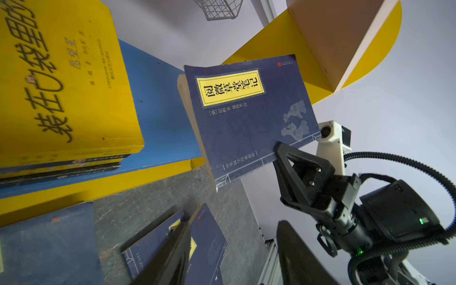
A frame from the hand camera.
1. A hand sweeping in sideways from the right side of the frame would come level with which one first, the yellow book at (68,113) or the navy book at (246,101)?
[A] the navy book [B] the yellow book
A
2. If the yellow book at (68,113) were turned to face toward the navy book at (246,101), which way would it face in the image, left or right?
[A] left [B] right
B
